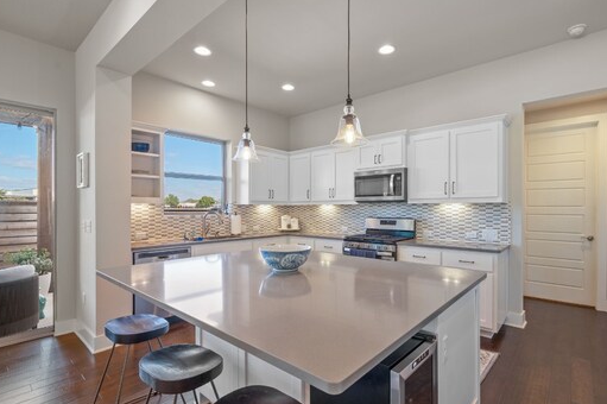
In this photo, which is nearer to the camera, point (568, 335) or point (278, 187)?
point (568, 335)

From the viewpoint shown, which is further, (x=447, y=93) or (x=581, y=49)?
(x=447, y=93)

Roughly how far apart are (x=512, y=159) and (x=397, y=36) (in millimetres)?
1837

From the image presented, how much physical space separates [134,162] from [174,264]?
226 cm

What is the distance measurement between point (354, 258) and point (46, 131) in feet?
11.6

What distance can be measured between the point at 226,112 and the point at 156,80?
40.2 inches

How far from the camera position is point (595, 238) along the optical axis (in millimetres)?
3875

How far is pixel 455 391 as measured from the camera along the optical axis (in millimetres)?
1535

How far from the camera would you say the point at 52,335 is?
3461 millimetres

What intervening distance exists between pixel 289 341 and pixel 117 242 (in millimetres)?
2873

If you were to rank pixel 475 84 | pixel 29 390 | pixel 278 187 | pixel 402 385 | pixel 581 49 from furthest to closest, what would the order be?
pixel 278 187
pixel 475 84
pixel 581 49
pixel 29 390
pixel 402 385

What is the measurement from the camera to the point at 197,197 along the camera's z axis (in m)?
4.72

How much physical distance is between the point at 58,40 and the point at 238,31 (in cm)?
185

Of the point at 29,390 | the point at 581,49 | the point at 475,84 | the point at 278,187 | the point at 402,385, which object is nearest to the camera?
the point at 402,385

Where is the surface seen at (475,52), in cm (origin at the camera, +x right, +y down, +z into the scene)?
(188, -161, 337)

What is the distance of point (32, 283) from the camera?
2.87 metres

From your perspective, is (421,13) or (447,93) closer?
(421,13)

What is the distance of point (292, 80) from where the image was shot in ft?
13.9

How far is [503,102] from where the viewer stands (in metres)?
3.49

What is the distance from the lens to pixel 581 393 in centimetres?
208

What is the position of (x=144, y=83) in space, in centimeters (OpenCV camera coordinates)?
(-195, -145, 411)

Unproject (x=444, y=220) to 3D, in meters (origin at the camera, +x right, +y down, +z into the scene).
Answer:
(1.81, 0.24, 3.92)

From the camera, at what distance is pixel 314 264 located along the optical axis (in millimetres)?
2190
